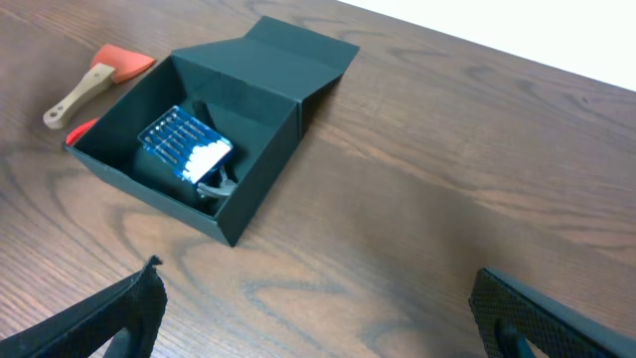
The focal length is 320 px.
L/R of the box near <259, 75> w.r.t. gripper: Left
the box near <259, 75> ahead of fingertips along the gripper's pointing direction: 0.387 meters
